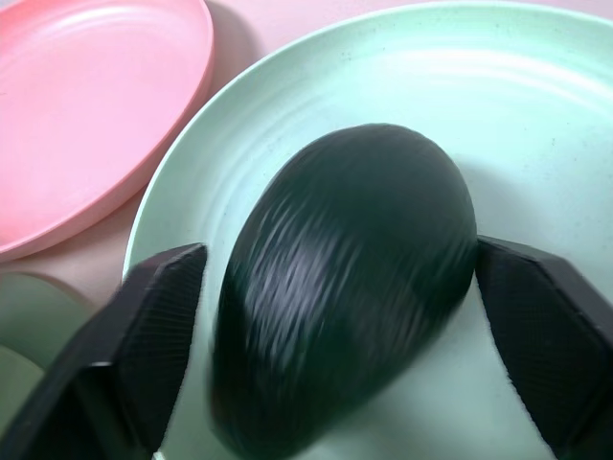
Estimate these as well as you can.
Measured from the camera, pixel (14,98) is 22.3 centimeters away.
The camera sees pixel (293,212) at a depth of 8.4 centimeters.
The camera sees pixel (221,231) at a depth of 14.1 centimeters.
Comparing how far pixel (536,419) and pixel (450,430) are from the camera, the farther is pixel (450,430).
By my estimate, pixel (441,315) is 8.4 centimeters from the camera.
From where the picture was taken, pixel (253,251) is about 8.5 centimeters away.
The distance of pixel (253,251) from pixel (221,231) is about 6.0 centimeters.
